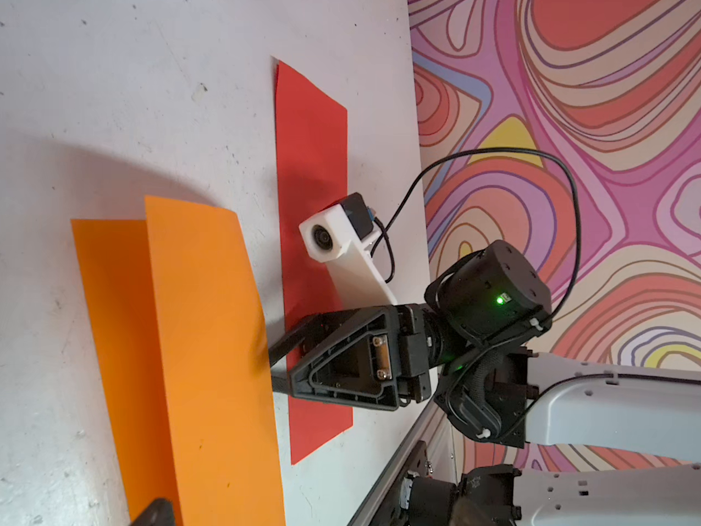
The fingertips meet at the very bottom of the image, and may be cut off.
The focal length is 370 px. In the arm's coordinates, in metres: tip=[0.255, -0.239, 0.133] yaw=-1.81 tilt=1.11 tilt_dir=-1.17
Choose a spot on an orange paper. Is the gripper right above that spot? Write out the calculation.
Orange paper: at (178, 323)
Going straight down, the gripper lands at: (71, 451)
Offset right in the picture ≈ 0.026 m
Offset up in the picture ≈ 0.052 m
Picture right, in the arm's axes = (cos(yaw), sin(yaw)) = (cos(-1.81), sin(-1.81)) = (-0.237, -0.972)
Picture up, in the arm's axes = (-sin(yaw), cos(yaw)) = (0.972, -0.237)
Move = offset right × picture right + offset up × picture up = 0.026 × (-0.237, -0.972) + 0.052 × (0.972, -0.237) = (0.044, -0.038) m
Target = tip + move = (0.255, -0.239) + (0.044, -0.038) = (0.299, -0.277) m
Distance to move = √(0.044² + (-0.038)²) = 0.058 m
Lined up (within 0.02 m)? 0.058 ≥ 0.02, so no
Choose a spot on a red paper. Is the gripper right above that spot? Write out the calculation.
Red paper: at (310, 117)
Going straight down, the gripper lands at: (71, 451)
Offset right in the picture ≈ 0.182 m
Offset up in the picture ≈ 0.232 m
Picture right, in the arm's axes = (cos(yaw), sin(yaw)) = (cos(-1.81), sin(-1.81)) = (-0.237, -0.972)
Picture up, in the arm's axes = (-sin(yaw), cos(yaw)) = (0.972, -0.237)
Move = offset right × picture right + offset up × picture up = 0.182 × (-0.237, -0.972) + 0.232 × (0.972, -0.237) = (0.182, -0.232) m
Target = tip + move = (0.255, -0.239) + (0.182, -0.232) = (0.437, -0.471) m
Distance to move = √(0.182² + (-0.232)²) = 0.295 m
Lined up (within 0.02 m)? 0.295 ≥ 0.02, so no
